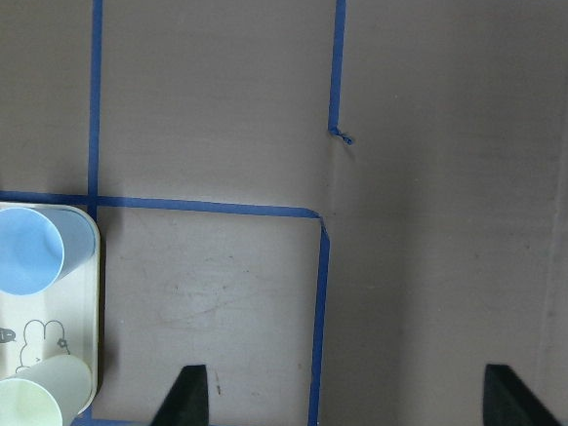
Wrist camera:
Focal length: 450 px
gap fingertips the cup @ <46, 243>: 16.5 in
